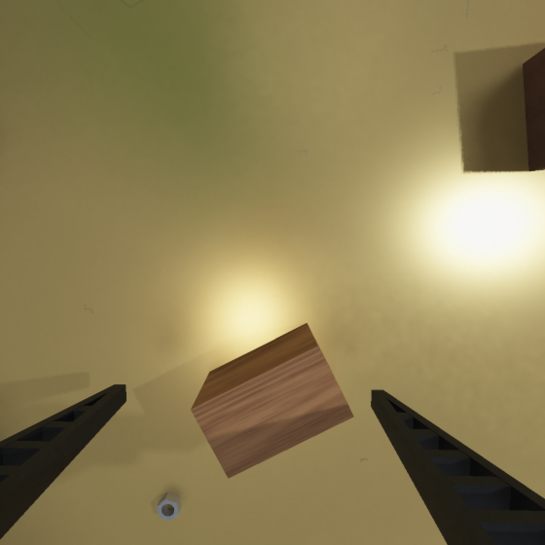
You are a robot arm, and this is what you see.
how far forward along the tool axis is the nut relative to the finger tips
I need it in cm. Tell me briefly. Approximately 2.8 cm.
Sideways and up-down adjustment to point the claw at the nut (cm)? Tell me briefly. About 4.2 cm left and 7.1 cm down.
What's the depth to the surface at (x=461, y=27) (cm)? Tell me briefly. Looks like 15.3 cm.
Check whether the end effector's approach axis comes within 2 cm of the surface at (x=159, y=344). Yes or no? No.
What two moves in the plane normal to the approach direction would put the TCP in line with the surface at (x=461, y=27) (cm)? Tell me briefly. Go 9.3 cm right and 15.4 cm up.
